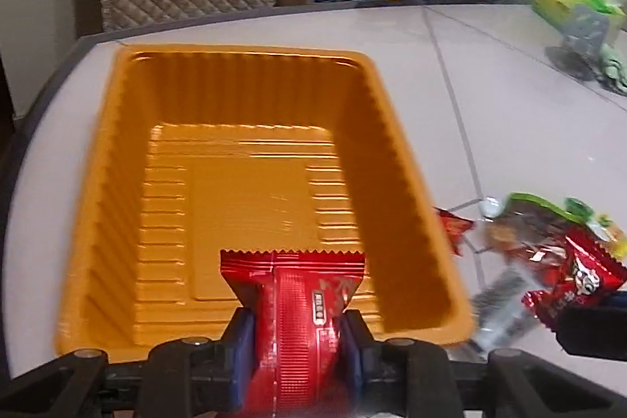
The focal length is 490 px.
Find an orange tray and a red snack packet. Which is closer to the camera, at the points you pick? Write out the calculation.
Orange tray: at (219, 150), depth ≈ 40.3 cm
Red snack packet: at (299, 296), depth ≈ 15.0 cm
Compare the depths: 15.0 < 40.3
Closer: red snack packet
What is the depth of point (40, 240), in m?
0.32
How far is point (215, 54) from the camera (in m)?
0.39
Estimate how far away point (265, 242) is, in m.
0.35
